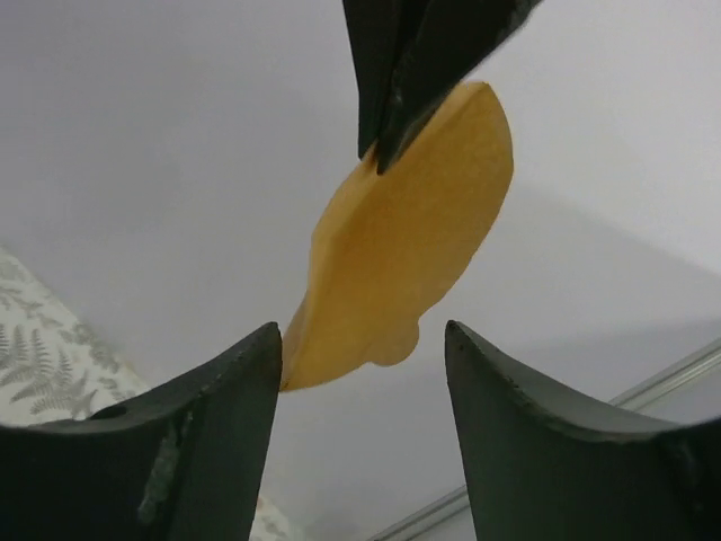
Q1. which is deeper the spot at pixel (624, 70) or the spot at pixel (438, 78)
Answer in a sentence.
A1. The spot at pixel (624, 70) is further away.

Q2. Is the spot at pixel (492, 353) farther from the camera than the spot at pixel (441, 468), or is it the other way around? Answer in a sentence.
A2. The spot at pixel (441, 468) lies farther out.

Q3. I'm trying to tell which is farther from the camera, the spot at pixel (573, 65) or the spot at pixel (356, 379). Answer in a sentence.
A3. The spot at pixel (356, 379) is further.

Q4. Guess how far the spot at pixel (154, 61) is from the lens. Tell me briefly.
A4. Estimated at 18 in.

